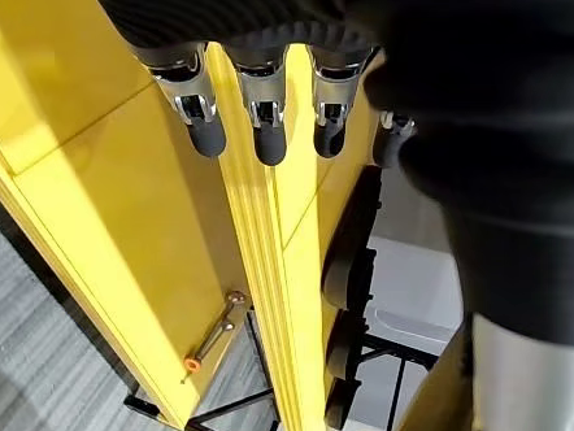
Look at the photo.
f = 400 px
How far is the surface at (516,351) from me, looking through this camera? Use mm. Roughly is fine.
It's roughly 61 millimeters from the lens.

How far is the surface at (98,138) from me, looking through this camera? Use mm. Roughly is fine.
It's roughly 474 millimeters from the lens.

How far is the surface at (181,13) from me, looking through this camera? Use mm. Roughly is fine.
It's roughly 82 millimeters from the lens.

How far is the surface at (324,46) from me, looking through this camera? Use mm. Roughly is fine.
It's roughly 99 millimeters from the lens.

How far is the surface at (566,270) from me, looking through this camera? Use mm. Roughly is fine.
It's roughly 51 millimeters from the lens.

How far is the surface at (222,17) from me, looking through this camera? Use mm. Roughly is fine.
It's roughly 82 millimeters from the lens.

